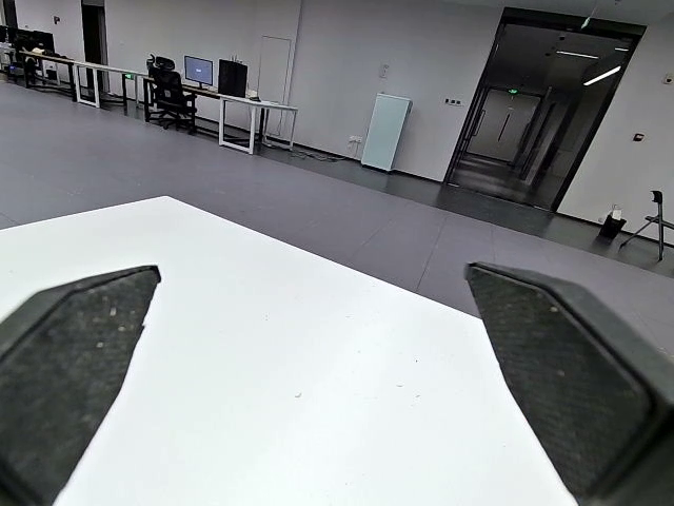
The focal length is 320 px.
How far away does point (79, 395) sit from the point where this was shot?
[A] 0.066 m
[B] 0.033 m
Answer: A
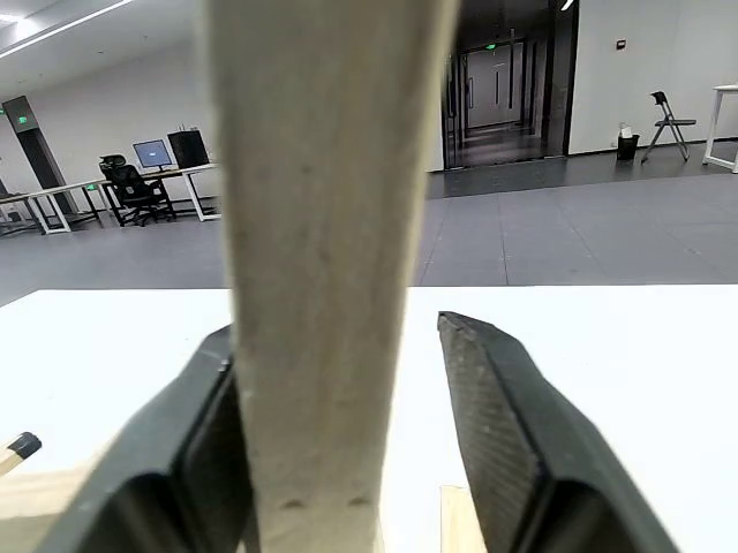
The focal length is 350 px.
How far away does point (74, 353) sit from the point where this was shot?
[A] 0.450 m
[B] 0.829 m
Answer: A
